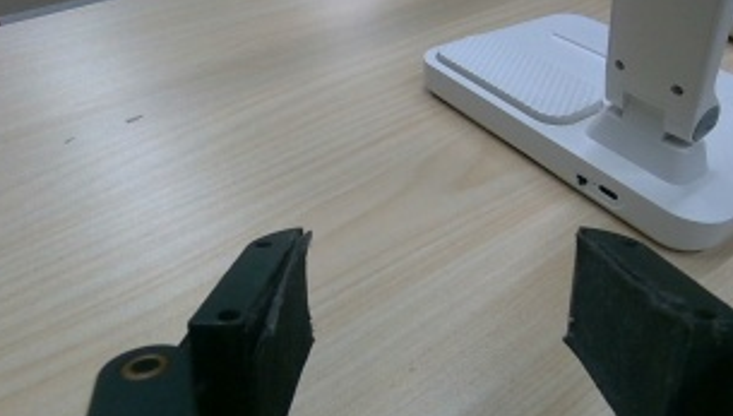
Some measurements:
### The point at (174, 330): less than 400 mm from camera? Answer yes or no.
Yes.

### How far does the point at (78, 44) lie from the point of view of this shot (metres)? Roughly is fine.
0.37 m.

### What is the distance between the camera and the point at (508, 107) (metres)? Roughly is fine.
0.24 m.

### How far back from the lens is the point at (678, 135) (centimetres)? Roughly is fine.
19 cm.

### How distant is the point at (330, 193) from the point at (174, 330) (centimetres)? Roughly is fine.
8 cm.

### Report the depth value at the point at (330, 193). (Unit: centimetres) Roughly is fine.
23 cm.

